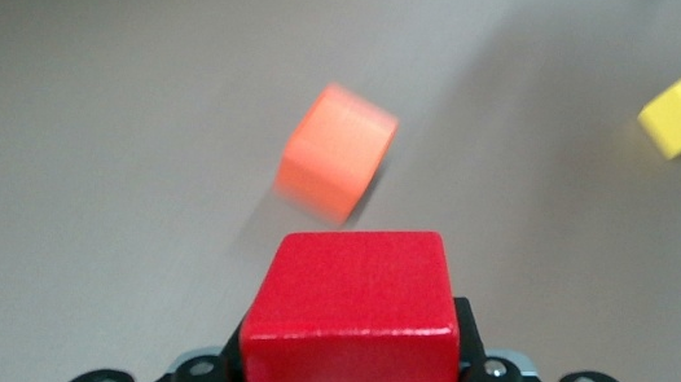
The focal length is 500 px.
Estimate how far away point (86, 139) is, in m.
0.290
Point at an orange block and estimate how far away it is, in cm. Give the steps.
Position in the image: (338, 146)
Edge pixels: (295, 131), (373, 175)
Apparent span = sqrt((373 - 295)^2 + (175 - 131)^2) = 90 px
True span ≈ 5.2 cm
Depth = focal length * true span / apparent span = 500 * 5.2 / 90 = 28.9 cm
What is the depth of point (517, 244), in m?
0.348
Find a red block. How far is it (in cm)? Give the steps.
Position in the image: (350, 338)
Edge pixels: (241, 335), (457, 335)
Apparent span = 457 - 241 = 216 px
True span ≈ 4.7 cm
Depth = focal length * true span / apparent span = 500 * 4.7 / 216 = 10.9 cm
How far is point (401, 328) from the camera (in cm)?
11.0
